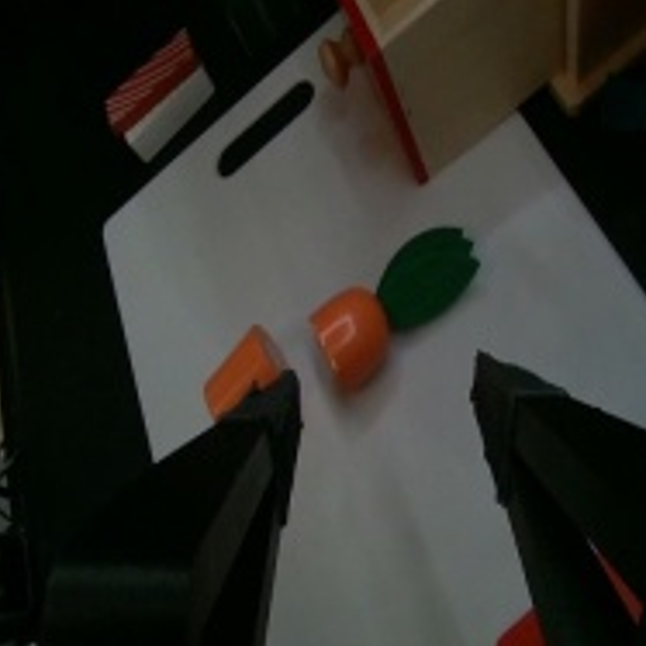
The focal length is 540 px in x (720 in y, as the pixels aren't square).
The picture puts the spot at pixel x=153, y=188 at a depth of 15.3 inches.
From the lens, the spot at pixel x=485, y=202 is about 11.4 inches away.
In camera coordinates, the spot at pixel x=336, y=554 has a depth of 10.5 inches.
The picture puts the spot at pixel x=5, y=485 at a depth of 14.9 inches.
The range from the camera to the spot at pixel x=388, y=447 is 10.7 inches.
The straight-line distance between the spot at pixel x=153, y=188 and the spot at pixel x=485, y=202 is 9.0 inches.
